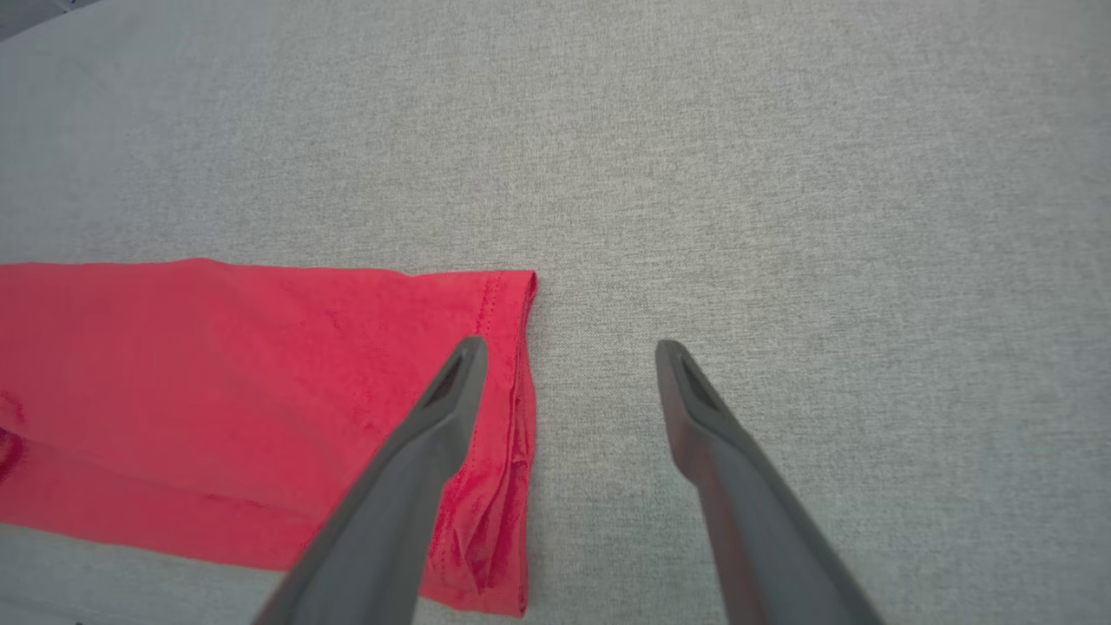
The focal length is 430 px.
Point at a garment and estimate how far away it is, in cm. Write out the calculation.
Pixel: (213, 383)
Endpoints: (259, 566), (270, 267)
Span in pixels = sqrt((270 - 259)**2 + (566 - 267)**2) = 299 px
Physical span ~ 12.9 cm
Depth = focal length * physical span / span in pixels = 430 * 12.9 / 299 = 18.6 cm
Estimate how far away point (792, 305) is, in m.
0.160
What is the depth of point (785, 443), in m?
0.150
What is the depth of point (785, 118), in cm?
18.0
